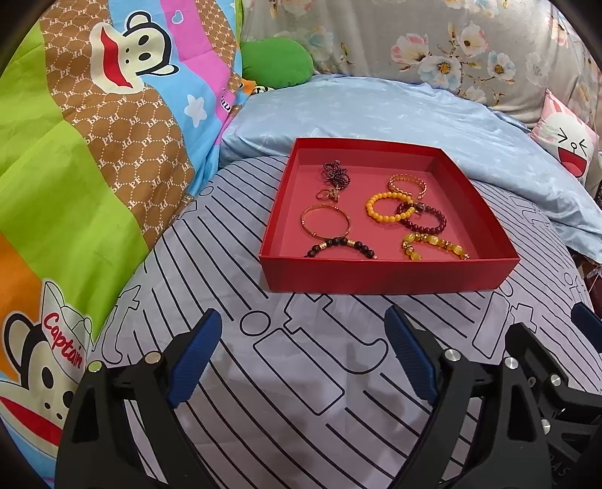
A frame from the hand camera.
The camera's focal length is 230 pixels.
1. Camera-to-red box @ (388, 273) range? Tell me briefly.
The camera is 0.167 metres from the red box @ (388, 273).
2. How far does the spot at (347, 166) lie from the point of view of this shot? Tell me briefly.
It's roughly 0.349 metres from the lens.
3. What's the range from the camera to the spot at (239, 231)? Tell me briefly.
Roughly 0.261 metres.
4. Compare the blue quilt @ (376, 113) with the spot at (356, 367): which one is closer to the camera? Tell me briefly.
The spot at (356, 367) is nearer.
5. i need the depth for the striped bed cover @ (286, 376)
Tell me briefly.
The camera is 0.152 metres from the striped bed cover @ (286, 376).
